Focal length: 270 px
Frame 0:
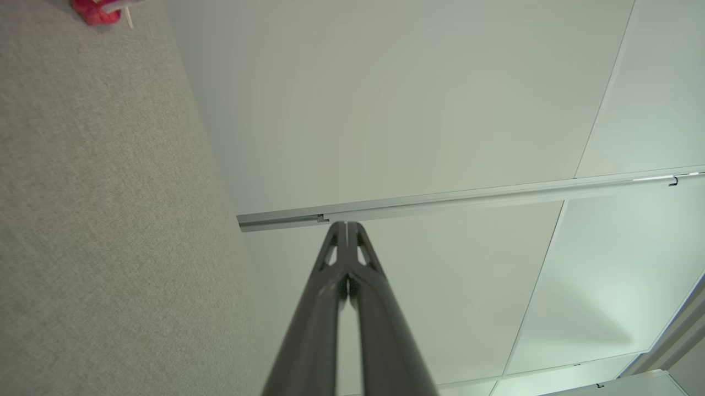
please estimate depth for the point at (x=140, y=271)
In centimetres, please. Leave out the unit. 19.7
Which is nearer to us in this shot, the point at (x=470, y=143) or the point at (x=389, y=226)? point at (x=470, y=143)
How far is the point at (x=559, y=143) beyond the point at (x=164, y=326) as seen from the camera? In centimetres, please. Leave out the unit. 50.9
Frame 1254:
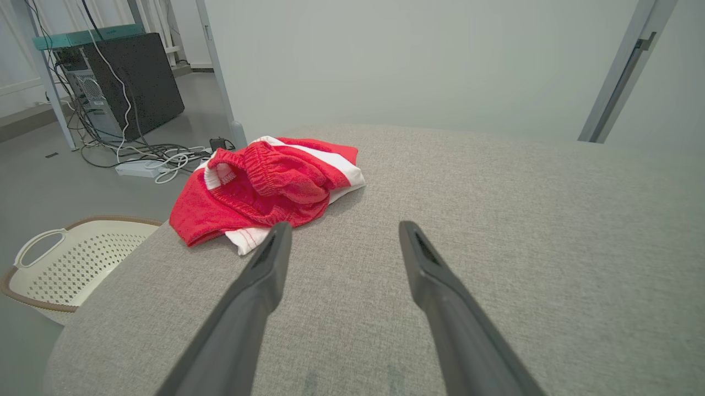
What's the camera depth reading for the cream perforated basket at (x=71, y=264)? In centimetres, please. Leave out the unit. 59.9
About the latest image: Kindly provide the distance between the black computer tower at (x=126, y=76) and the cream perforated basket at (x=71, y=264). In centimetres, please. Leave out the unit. 96.1
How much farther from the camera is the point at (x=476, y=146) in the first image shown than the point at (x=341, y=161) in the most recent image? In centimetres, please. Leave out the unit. 46.5
